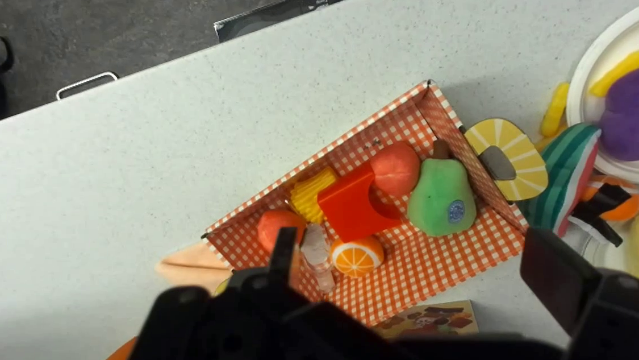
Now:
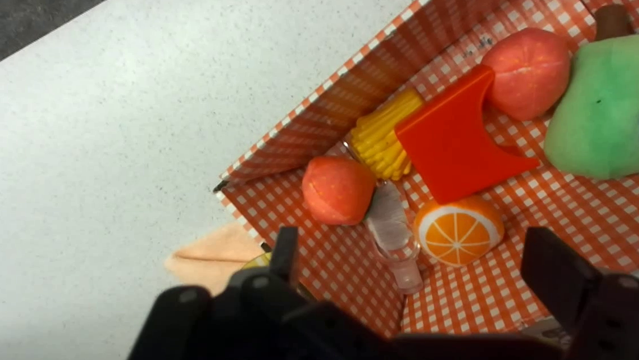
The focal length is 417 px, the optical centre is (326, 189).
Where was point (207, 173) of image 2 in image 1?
[188, 206]
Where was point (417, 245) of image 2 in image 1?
[332, 263]
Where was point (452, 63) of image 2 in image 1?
[356, 152]
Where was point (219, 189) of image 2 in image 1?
[205, 236]
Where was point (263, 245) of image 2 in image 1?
[233, 270]
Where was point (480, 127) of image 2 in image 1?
[367, 202]
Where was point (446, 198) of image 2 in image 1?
[348, 239]
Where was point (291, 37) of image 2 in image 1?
[251, 123]
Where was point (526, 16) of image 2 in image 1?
[400, 130]
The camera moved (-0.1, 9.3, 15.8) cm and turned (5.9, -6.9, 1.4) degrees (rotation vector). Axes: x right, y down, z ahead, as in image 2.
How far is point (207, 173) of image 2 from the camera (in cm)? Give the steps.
Match in image 1: (188, 206)
Lens distortion: small
Without the rotation = (188, 206) rotated by (-5.9, 6.9, -1.4) degrees = (242, 251)
Shift in y = 251 - 173 = 78 px
Pixels from centre = 251 - 189 = 62 px
Depth = (focal length * move down - pixels from centre * move ahead) / shift = (417 * 9.3 - 62 * 15.8) / 78 = (3878.1 - 979.6) / 78 = 2898.5 / 78 = 37.2 cm
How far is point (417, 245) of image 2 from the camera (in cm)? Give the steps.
Match in image 1: (332, 263)
Lens distortion: small
Without the rotation = (332, 263) rotated by (-5.9, 6.9, -1.4) degrees = (386, 308)
Shift in y = 308 - 245 = 63 px
Pixels from centre = 308 - 189 = 119 px
Depth = (focal length * move down - pixels from centre * move ahead) / shift = (417 * 9.3 - 119 * 15.8) / 63 = (3878.1 - 1880.2) / 63 = 1997.9 / 63 = 31.7 cm
